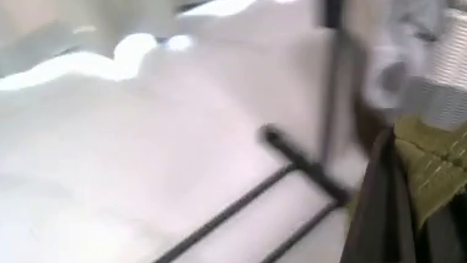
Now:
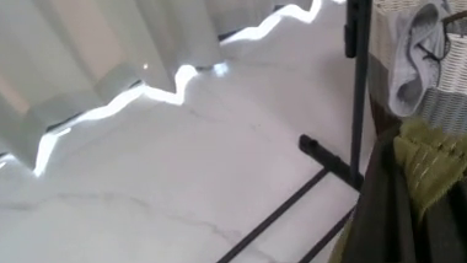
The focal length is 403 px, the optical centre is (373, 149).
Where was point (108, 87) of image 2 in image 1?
[35, 49]
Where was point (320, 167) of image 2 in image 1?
[283, 163]
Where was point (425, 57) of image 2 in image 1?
[417, 34]
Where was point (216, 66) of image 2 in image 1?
[173, 39]
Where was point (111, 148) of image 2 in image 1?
[31, 122]
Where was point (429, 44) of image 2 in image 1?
[423, 19]
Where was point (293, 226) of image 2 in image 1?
[243, 232]
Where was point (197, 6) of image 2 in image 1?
out of view
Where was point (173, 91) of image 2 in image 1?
[118, 63]
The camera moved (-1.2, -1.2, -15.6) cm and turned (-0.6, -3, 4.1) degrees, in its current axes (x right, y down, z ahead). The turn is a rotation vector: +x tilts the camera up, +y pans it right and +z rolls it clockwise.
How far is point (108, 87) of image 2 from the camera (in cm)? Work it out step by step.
Match in image 1: (35, 49)
Lens distortion: too large to triangulate
Estimated depth ~ 116.0 cm
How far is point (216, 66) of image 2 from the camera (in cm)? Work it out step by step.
Match in image 1: (173, 39)
Lens distortion: small
Corrected for the turn = (173, 39) rotated by (0.6, 3, -4.1) degrees = (191, 51)
Shift in x = 191 - 216 = -25 px
Pixels from centre = 191 - 373 = -182 px
Depth = (focal length * move right - pixels from centre * move ahead) / shift = (403 * (-1.2) - (-182) * (-15.6)) / (-25) = (-483.6 - 2839.2) / (-25) = -3322.8 / (-25) = 132.9 cm
